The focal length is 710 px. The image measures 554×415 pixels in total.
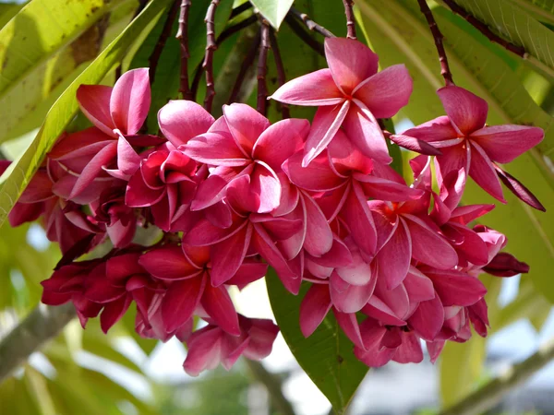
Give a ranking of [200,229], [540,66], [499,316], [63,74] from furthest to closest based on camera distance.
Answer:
1. [499,316]
2. [63,74]
3. [540,66]
4. [200,229]

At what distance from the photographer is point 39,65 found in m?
0.72

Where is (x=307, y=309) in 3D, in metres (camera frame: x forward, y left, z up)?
(0.58, -0.03, -0.08)

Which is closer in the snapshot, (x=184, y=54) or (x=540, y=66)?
(x=184, y=54)

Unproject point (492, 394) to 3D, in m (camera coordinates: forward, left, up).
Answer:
(1.22, -0.37, -0.32)

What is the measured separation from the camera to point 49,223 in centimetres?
64

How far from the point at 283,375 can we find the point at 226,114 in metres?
1.15

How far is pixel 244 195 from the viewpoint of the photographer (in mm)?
475

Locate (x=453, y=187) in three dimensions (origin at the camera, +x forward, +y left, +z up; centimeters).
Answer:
(52, -13, 1)

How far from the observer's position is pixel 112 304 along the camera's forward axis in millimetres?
586

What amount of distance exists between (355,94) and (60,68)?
18.6 inches

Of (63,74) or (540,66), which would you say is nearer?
(540,66)

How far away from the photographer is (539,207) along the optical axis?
0.52m

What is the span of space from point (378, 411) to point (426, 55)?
31.7ft

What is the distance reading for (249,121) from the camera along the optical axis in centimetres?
49

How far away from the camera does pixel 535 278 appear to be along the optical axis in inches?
39.1

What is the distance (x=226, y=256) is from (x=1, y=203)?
0.60ft

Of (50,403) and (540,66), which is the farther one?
(50,403)

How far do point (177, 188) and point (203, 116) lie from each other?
6cm

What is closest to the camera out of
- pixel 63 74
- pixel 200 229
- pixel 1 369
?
pixel 200 229

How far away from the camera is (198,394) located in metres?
16.5

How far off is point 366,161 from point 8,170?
28cm

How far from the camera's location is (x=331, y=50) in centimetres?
48
